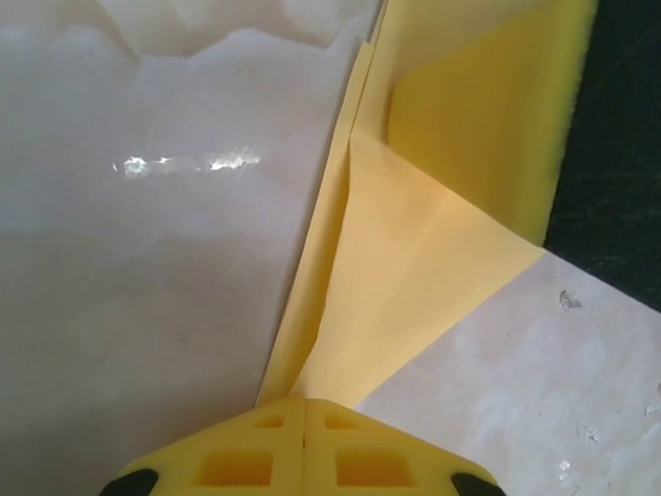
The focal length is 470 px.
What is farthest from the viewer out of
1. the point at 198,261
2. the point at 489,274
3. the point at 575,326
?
the point at 575,326

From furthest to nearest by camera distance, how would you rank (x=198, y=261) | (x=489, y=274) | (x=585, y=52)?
(x=489, y=274), (x=198, y=261), (x=585, y=52)

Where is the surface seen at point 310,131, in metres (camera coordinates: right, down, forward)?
(-0.004, -0.022, 0.088)

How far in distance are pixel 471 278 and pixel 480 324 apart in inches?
0.54

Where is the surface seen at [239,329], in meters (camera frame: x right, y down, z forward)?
(-0.017, 0.015, 0.086)

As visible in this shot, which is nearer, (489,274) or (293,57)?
(293,57)

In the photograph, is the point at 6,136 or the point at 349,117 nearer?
the point at 6,136

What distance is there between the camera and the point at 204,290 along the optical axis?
0.08 meters

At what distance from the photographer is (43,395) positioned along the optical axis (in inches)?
2.73

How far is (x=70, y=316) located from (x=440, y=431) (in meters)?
0.09

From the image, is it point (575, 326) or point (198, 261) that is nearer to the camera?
point (198, 261)

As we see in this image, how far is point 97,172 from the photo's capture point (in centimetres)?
6.9

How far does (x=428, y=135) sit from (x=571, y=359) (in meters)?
0.10

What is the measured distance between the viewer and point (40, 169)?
6.5cm

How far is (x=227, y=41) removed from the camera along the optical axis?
7.7cm

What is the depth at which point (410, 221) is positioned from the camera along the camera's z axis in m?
0.10

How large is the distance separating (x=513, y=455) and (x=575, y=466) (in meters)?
0.04

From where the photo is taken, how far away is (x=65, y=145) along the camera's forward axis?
0.217 ft

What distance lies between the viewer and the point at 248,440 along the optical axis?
0.07 m

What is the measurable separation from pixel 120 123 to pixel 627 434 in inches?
7.78

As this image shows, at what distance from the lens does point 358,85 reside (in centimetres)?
9.2

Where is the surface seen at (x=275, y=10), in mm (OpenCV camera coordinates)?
(-9, -41, 81)

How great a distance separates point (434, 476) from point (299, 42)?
73 millimetres
